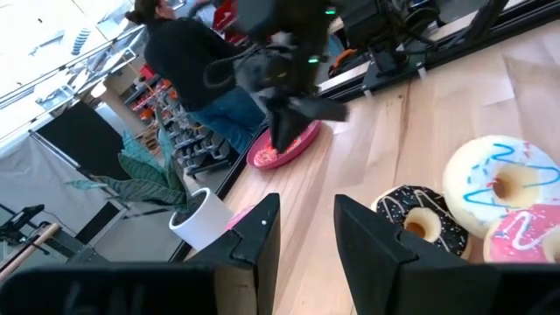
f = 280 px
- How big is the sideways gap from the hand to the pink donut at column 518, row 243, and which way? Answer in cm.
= right by 13.3
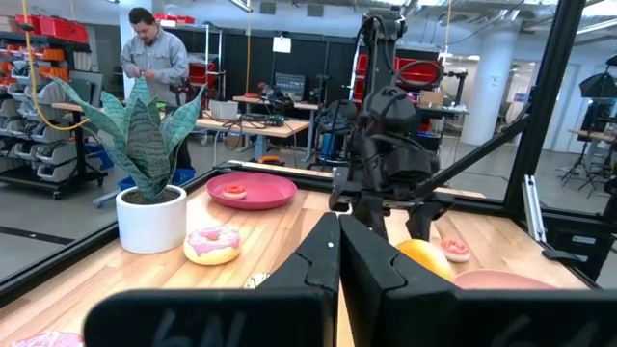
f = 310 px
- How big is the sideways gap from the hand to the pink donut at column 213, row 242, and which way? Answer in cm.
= left by 15.0
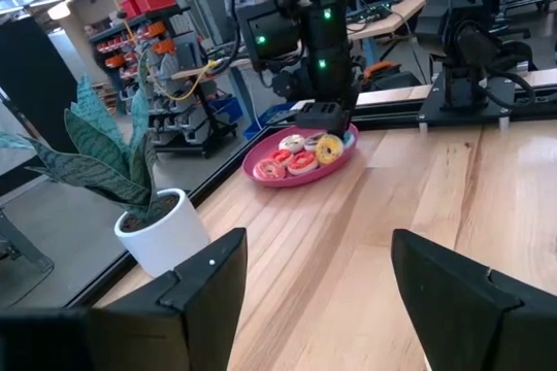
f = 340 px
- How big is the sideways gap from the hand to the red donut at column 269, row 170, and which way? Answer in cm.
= left by 4.6
